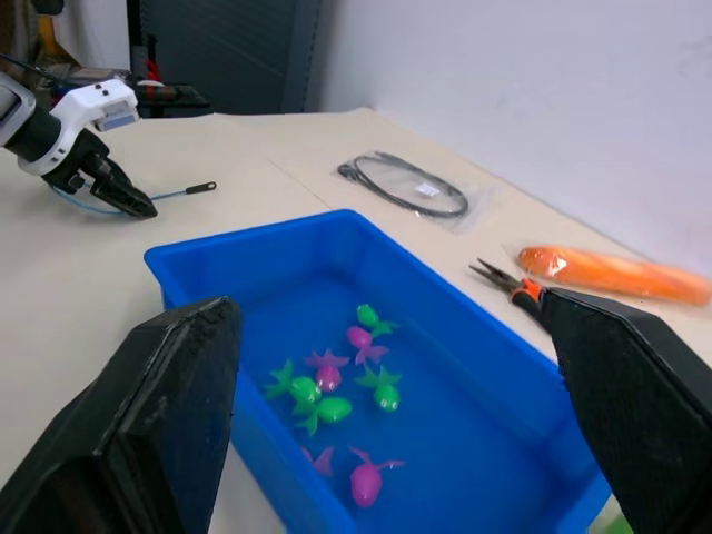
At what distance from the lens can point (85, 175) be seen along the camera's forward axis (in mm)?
449

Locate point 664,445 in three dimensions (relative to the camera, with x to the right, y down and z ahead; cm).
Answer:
(4.5, 2.6, 6.2)

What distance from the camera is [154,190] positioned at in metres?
0.530

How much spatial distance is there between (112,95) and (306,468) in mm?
400

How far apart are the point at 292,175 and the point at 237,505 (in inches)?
19.18

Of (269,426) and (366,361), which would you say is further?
(366,361)

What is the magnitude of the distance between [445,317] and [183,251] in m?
0.204

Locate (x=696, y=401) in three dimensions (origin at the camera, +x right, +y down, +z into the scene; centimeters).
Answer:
(4.6, 1.8, 5.7)

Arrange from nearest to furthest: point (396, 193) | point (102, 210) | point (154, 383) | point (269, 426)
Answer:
point (154, 383) → point (269, 426) → point (102, 210) → point (396, 193)

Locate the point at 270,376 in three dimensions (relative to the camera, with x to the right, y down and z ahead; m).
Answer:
(-0.059, 0.079, 0.310)

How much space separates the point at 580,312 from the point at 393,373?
0.874 feet

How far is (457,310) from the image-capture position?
0.339 meters

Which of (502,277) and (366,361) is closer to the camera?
(366,361)

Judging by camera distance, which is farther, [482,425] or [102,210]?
[102,210]

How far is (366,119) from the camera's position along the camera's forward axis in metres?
0.957

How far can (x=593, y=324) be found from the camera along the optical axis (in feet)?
0.259

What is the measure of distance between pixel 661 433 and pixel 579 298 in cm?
3.1

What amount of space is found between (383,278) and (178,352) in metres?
0.329

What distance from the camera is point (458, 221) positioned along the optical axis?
643 millimetres

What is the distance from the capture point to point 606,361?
75 mm

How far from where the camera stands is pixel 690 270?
65.6 cm

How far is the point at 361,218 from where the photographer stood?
40.5 centimetres

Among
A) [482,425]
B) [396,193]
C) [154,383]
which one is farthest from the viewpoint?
[396,193]
